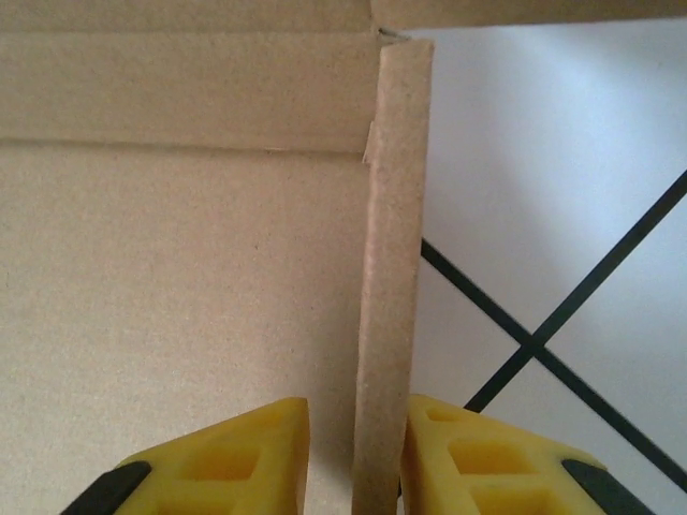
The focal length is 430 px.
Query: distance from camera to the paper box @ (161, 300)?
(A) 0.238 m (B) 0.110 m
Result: B
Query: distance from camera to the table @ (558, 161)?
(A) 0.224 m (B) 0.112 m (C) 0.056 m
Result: B
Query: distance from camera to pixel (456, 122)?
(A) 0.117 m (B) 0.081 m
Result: A
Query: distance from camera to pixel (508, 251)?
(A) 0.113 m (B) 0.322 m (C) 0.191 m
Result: A
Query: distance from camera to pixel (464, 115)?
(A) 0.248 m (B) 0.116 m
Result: B
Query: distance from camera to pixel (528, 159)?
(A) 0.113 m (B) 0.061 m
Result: A
